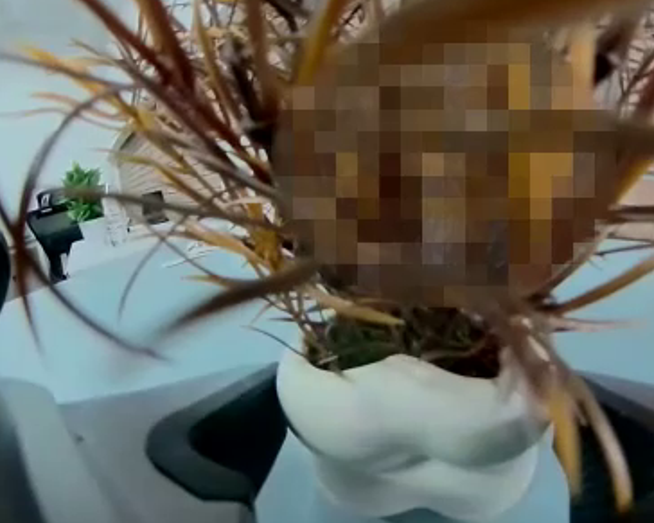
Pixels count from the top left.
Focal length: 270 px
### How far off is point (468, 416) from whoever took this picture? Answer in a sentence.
The picture puts point (468, 416) at a depth of 0.059 m.

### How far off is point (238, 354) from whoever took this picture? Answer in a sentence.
The picture puts point (238, 354) at a depth of 0.218 m.

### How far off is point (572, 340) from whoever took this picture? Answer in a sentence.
The picture puts point (572, 340) at a depth of 0.138 m.

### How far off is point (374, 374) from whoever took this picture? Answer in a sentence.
The picture puts point (374, 374) at a depth of 0.074 m.

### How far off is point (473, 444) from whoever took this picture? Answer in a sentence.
The picture puts point (473, 444) at a depth of 0.058 m.

